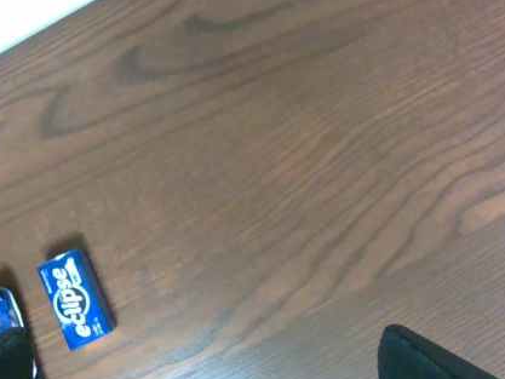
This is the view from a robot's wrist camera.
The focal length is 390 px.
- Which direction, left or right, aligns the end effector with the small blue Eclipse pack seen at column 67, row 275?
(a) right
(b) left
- (b)
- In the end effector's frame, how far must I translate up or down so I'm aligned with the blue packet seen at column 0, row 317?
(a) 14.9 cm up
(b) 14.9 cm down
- (b)
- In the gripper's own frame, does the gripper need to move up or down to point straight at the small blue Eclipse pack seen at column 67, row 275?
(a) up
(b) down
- (b)
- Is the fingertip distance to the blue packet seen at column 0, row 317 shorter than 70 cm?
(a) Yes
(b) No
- (a)
